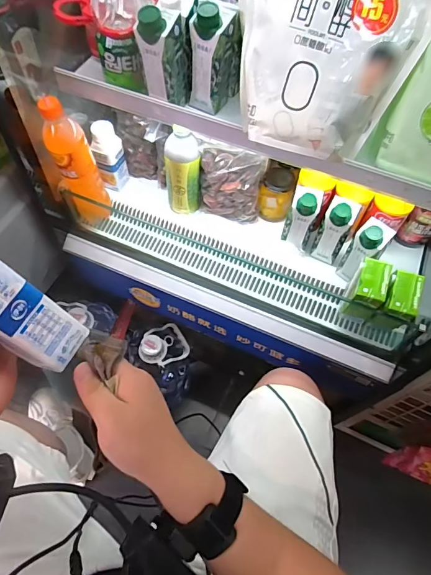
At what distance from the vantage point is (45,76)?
64.5 centimetres

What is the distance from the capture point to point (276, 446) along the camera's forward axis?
52.0 cm

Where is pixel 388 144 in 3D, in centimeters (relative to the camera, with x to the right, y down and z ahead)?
(22.1, -18.2, 48.8)

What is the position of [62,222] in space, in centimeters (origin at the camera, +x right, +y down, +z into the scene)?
(-31.2, -13.2, 77.7)

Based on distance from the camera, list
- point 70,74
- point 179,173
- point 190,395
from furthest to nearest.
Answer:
1. point 190,395
2. point 179,173
3. point 70,74

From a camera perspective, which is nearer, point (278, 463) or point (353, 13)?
point (353, 13)

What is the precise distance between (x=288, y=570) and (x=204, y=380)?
816 millimetres

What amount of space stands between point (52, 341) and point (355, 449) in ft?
3.957

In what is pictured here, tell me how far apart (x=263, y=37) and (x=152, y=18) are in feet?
0.439

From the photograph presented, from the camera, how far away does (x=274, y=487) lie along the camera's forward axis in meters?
0.485

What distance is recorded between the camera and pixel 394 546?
43.65 inches

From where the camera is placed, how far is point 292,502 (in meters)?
0.481

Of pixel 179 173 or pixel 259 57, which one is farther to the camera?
pixel 179 173

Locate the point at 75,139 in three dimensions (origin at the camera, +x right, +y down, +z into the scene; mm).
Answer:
(-221, -234, 602)

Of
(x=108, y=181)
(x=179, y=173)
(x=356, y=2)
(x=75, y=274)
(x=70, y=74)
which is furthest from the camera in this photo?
(x=75, y=274)

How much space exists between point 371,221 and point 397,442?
0.560 metres

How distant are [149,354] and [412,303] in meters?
0.547

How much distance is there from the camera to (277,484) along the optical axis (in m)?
0.488

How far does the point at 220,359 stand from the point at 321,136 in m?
0.738

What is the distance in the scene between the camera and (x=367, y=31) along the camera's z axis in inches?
16.38

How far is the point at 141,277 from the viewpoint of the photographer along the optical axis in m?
0.797

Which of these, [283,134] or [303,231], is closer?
[283,134]

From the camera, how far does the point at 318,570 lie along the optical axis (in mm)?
314
